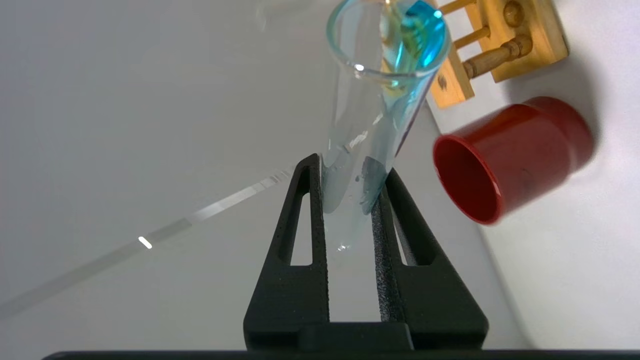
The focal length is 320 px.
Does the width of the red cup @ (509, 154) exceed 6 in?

no

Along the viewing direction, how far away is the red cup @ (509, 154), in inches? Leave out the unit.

9.0

